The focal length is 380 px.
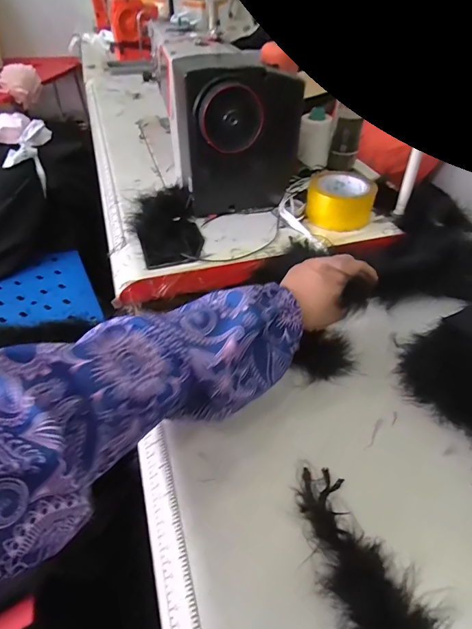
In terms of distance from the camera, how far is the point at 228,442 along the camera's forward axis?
353mm

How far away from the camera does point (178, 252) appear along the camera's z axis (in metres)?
0.576

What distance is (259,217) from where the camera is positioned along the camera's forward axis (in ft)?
2.145

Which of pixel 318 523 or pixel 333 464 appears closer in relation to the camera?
pixel 318 523

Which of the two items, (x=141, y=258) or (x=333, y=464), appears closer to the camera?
(x=333, y=464)

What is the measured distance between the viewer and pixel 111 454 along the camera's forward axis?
28.9cm

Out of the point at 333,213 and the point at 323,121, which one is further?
the point at 323,121

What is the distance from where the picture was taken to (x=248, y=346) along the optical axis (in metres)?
0.319

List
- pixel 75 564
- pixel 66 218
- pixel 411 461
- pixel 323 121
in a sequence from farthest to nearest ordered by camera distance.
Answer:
pixel 66 218 → pixel 323 121 → pixel 75 564 → pixel 411 461

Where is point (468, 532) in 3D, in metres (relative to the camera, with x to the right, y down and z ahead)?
(0.183, 0.172, 0.301)

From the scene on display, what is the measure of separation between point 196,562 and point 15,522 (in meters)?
0.149

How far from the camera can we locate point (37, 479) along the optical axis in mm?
198

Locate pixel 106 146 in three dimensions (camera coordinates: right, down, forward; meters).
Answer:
(-0.298, -0.388, 0.882)

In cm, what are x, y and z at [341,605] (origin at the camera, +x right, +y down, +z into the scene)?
(7.1, 19.6, 25.8)

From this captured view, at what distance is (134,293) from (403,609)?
1.438ft

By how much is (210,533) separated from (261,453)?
0.254 ft

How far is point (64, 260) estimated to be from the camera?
1012 millimetres

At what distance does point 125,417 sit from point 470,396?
12.78 inches

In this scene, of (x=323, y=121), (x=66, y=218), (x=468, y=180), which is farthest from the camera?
(x=66, y=218)

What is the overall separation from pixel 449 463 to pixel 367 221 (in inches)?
16.50

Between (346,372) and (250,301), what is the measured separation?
157mm

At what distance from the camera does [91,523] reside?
1.806 feet

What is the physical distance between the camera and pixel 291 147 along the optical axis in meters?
0.610
